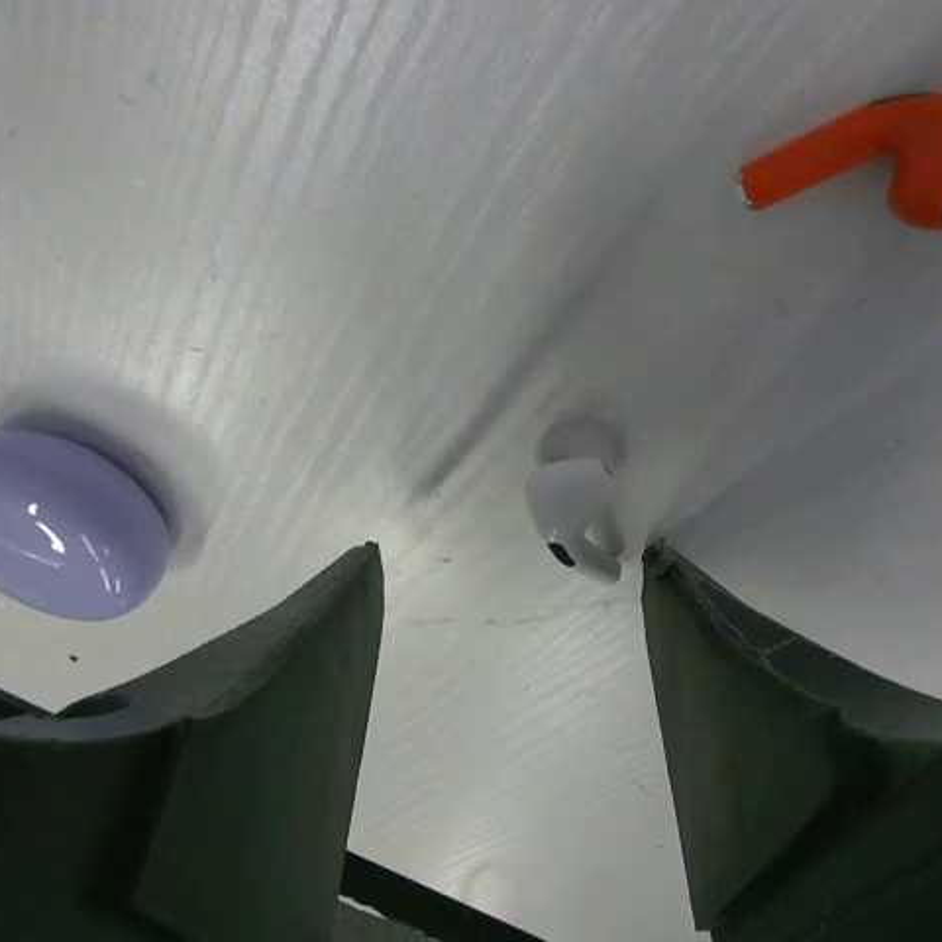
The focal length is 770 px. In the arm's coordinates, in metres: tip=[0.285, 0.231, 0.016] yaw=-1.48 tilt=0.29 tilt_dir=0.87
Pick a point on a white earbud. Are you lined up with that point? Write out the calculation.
White earbud: pixel (575, 515)
Where the gripper would land: (519, 538)
Gap right in the image ≈ 0.012 m
Gap up in the image ≈ 0.016 m
Image right, in the arm's axes = (cos(yaw), sin(yaw)) = (cos(-1.48), sin(-1.48)) = (0.091, -0.996)
Image up, in the arm's axes = (-sin(yaw), cos(yaw)) = (0.996, 0.091)
Move = gap right · image right + gap up · image up = 0.012 · (0.091, -0.996) + 0.016 · (0.996, 0.091) = (0.017, -0.010) m
Goal = tip + move = (0.285, 0.231) + (0.017, -0.010) = (0.302, 0.221) m
Length of the move = √(0.017² + (-0.010)²) = 0.01972 m
Lined up (within 0.02 m)? 0.01972 < 0.02, so yes
